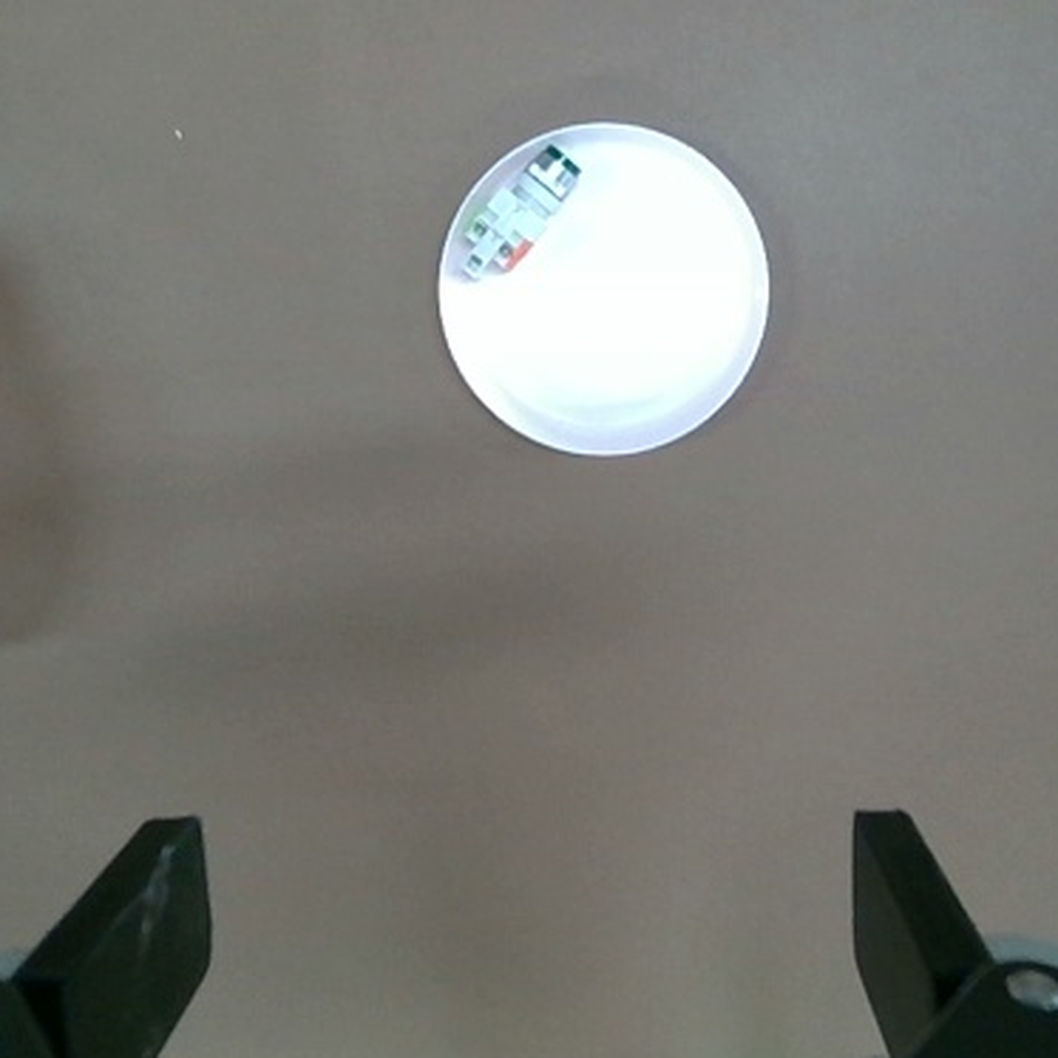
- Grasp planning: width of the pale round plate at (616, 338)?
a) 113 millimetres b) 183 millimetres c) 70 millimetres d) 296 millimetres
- b) 183 millimetres
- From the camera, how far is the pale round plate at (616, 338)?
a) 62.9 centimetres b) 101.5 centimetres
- a) 62.9 centimetres
